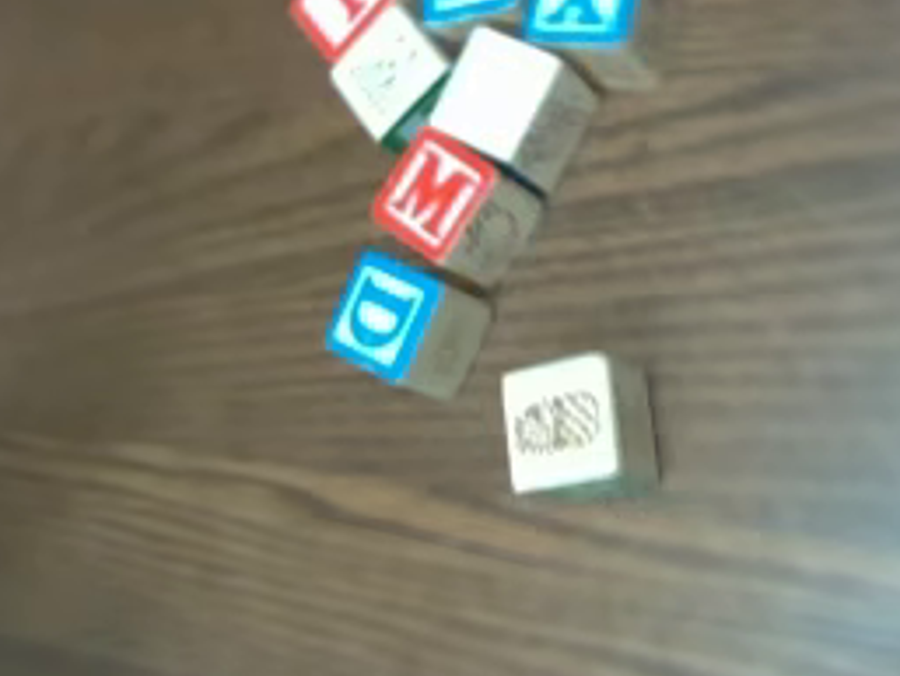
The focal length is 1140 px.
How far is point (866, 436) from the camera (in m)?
0.280
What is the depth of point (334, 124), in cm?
37.0
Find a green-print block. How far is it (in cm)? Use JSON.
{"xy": [579, 422], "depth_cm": 28.4}
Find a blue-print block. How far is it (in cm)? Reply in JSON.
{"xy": [386, 316], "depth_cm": 31.4}
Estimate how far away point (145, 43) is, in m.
0.417
